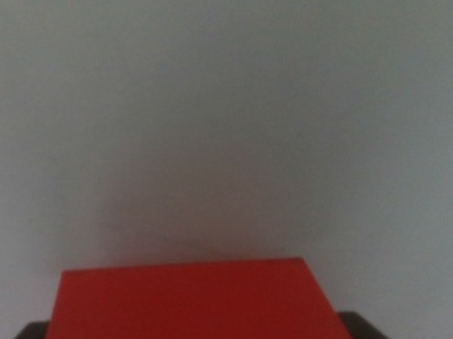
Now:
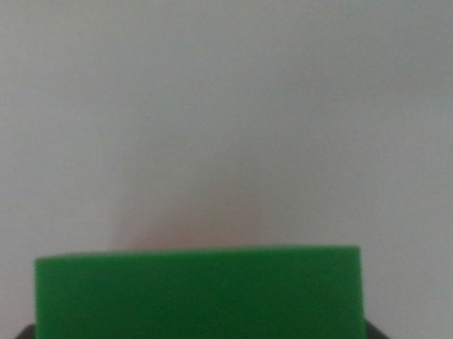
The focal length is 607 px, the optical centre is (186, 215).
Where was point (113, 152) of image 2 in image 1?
[148, 60]
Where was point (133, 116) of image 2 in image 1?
out of view
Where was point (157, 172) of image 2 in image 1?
[221, 84]
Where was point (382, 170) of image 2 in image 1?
out of view
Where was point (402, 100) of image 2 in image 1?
out of view
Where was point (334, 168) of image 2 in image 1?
out of view
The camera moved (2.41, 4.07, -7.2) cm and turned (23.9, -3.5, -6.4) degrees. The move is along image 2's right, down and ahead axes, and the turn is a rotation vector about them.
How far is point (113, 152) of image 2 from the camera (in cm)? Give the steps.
Match in image 1: (148, 60)
Lens distortion: small
Without the rotation = (148, 60) rotated by (-23.9, 3.5, 6.4) degrees = (189, 316)
Disparity in y = 316 - 152 = 164 px
Pixels from centre = 316 - 215 = 101 px
Depth = (focal length × move down - pixels from centre × move ahead) / disparity = (607 × 4.07 - 101 × (-7.2)) / 164 = (2470.49 - (-727.2)) / 164 = 3197.69 / 164 = 19.5 cm
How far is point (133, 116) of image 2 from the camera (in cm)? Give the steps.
Match in image 1: out of view, so can't triangulate
Depth by eye ≈ 19.7 cm
